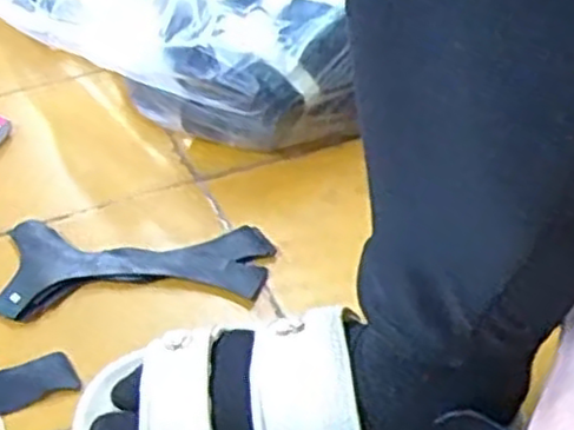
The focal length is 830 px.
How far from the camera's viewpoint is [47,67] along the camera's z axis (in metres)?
0.797

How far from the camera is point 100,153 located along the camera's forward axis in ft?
2.333

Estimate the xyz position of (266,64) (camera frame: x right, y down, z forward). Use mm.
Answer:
(-17, -115, 648)

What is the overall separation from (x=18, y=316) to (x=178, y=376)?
0.170 meters

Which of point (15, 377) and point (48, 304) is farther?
point (48, 304)

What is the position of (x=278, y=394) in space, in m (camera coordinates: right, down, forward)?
(-0.004, 0.092, 0.423)

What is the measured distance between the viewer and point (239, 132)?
662 millimetres

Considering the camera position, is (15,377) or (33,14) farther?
(33,14)

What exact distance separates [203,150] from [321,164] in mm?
99

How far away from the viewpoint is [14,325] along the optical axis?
0.551 meters

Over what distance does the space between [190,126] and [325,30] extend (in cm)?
13.1

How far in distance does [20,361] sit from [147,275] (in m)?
0.113

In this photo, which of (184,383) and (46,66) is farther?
(46,66)

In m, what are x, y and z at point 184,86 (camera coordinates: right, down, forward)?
(-0.083, -0.103, 0.667)

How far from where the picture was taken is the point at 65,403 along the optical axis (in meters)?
0.507

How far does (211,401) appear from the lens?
42.8cm

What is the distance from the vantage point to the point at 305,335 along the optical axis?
44.9cm

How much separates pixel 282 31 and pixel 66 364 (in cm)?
30.9

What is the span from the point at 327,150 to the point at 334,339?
29.4cm

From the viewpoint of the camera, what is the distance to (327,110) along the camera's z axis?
687mm

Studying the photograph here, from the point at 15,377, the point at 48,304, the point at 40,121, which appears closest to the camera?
the point at 15,377

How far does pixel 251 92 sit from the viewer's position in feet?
2.111

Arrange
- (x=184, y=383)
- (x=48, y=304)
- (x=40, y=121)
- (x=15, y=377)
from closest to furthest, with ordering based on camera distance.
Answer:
(x=184, y=383) < (x=15, y=377) < (x=48, y=304) < (x=40, y=121)
